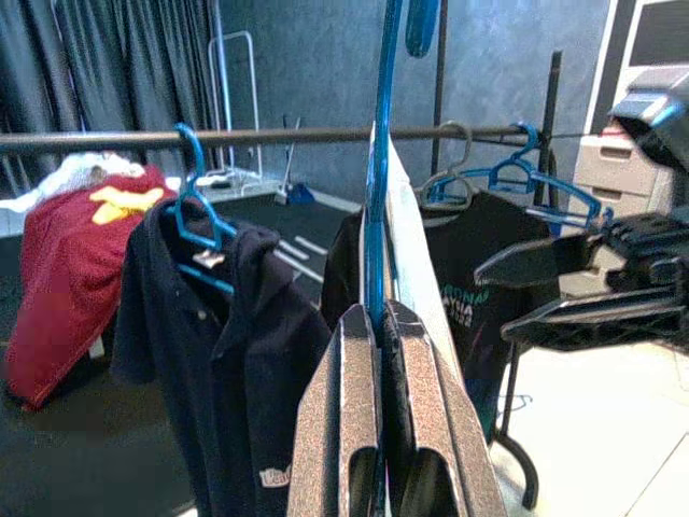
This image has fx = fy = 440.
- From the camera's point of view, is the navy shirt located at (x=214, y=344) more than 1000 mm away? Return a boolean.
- false
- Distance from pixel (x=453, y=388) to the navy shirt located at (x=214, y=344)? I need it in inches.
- roughly 18.0 in
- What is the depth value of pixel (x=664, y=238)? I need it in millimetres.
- roughly 208 mm
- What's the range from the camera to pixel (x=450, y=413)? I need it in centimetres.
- roughly 7.1 cm
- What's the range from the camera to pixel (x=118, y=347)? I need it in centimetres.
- roughly 57.0 cm
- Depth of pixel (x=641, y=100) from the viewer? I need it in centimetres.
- roughly 20.2 cm
